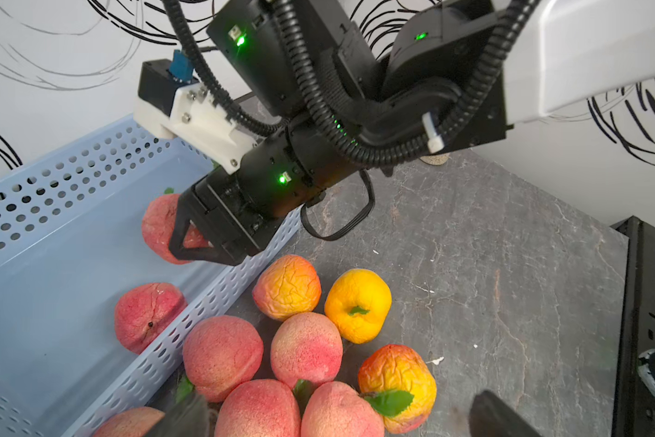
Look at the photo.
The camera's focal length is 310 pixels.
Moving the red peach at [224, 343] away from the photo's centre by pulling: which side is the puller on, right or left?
left
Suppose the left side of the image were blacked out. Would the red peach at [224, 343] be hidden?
yes
